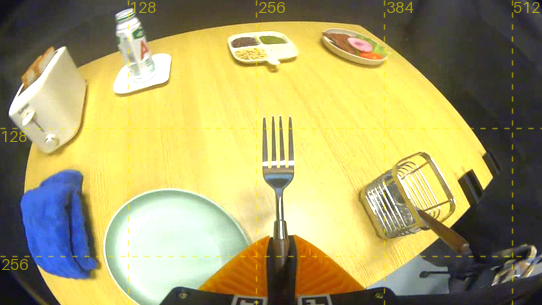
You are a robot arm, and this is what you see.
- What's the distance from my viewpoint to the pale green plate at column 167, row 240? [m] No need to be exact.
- 0.22 m.
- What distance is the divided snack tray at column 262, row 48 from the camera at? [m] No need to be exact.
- 0.46 m.
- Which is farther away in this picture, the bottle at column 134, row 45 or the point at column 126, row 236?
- The bottle at column 134, row 45.
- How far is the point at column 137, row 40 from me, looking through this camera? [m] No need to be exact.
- 0.29 m.
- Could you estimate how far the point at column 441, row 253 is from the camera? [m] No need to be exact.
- 1.00 m.
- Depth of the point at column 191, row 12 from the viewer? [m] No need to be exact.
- 0.45 m.
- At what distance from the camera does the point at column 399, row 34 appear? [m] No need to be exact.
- 0.63 m.
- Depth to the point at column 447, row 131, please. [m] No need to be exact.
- 0.40 m.
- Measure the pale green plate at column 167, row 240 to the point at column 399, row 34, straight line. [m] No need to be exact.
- 1.06 m.
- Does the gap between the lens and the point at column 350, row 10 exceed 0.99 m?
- No.
